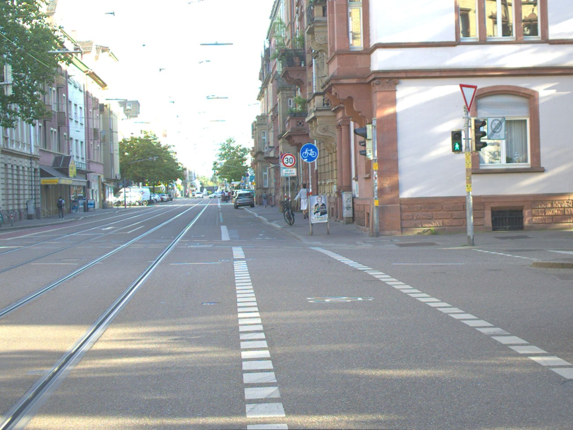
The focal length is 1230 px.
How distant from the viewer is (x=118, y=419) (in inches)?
320

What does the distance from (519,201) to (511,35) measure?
4977 millimetres

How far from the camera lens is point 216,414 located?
8245 mm

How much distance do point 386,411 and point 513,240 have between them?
24.6m

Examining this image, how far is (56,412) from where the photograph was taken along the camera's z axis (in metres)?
8.42

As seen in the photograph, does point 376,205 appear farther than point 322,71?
No

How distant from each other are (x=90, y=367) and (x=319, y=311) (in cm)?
452

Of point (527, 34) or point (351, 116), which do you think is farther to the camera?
point (351, 116)

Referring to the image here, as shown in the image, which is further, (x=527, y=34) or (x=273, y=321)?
(x=527, y=34)

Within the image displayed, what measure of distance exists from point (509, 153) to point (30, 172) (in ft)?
157

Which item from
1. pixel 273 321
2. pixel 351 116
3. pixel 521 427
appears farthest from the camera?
pixel 351 116

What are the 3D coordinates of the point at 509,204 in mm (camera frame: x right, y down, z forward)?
(6660, -299, 36555)

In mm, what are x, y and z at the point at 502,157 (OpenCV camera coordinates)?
(6578, -1731, 37254)

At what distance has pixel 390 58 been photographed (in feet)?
119

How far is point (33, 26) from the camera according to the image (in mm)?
62042

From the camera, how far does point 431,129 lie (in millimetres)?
36498

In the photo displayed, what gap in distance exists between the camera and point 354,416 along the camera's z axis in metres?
8.07

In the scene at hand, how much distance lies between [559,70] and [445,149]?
163 inches

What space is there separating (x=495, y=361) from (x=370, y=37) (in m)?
30.7

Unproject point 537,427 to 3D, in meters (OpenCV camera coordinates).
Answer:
(1.56, 1.32, 7.66)

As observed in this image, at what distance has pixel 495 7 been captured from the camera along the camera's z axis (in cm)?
3665

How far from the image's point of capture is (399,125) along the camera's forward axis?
3640 centimetres

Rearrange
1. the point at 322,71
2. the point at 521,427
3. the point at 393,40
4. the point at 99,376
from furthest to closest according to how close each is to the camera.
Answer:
1. the point at 322,71
2. the point at 393,40
3. the point at 99,376
4. the point at 521,427
